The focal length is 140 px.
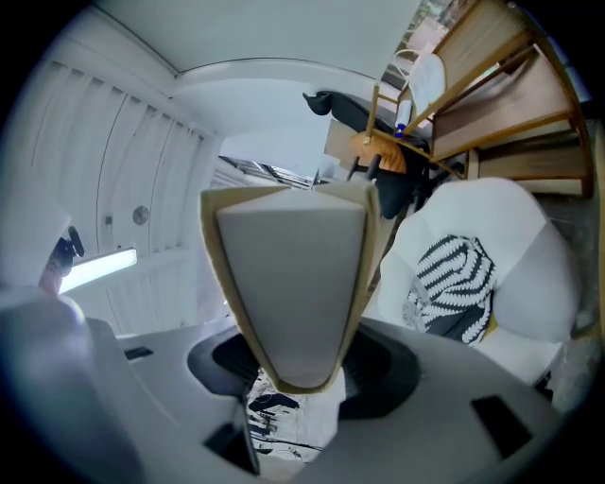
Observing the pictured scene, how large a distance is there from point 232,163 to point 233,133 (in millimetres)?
4287

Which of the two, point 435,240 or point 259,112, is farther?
point 259,112

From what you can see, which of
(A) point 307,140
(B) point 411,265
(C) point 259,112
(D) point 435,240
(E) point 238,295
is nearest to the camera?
(E) point 238,295

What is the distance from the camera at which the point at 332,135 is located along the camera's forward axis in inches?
45.46

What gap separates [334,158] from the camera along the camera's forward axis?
168.7 centimetres

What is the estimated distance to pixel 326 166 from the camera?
2068 mm

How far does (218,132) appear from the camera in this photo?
1653 mm

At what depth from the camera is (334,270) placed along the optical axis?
0.182ft

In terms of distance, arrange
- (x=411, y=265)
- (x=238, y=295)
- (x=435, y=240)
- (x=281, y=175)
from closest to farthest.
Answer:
(x=238, y=295)
(x=435, y=240)
(x=411, y=265)
(x=281, y=175)

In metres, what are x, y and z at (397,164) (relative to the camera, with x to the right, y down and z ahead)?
(0.517, -0.435, 0.655)

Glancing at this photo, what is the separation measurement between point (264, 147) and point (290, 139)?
698 mm

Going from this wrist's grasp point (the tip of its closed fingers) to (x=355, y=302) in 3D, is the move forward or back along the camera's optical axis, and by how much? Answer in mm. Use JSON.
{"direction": "back", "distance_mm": 44}

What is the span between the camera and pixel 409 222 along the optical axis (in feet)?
1.996

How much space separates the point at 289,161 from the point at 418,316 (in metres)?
2.682

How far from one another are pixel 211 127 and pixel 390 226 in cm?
265.7

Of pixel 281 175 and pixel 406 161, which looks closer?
pixel 406 161

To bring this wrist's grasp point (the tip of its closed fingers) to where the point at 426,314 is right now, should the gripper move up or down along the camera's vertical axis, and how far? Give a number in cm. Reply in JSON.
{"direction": "down", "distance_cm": 27.8}

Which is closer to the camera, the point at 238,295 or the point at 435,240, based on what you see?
the point at 238,295

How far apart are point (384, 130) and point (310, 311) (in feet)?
2.933

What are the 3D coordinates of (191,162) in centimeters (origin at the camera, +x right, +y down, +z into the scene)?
(-174.5, -125.3, 169.3)

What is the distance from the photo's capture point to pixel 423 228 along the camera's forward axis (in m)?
0.546

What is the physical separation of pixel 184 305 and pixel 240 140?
3328mm

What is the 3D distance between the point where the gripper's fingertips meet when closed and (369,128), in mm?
743

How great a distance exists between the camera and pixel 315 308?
0.204 ft

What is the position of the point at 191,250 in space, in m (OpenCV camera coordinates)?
(-1.936, 0.118, 2.081)

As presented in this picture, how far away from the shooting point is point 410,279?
629 mm

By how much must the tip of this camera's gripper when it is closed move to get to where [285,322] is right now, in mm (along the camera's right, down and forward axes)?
(-2, -14, -42)
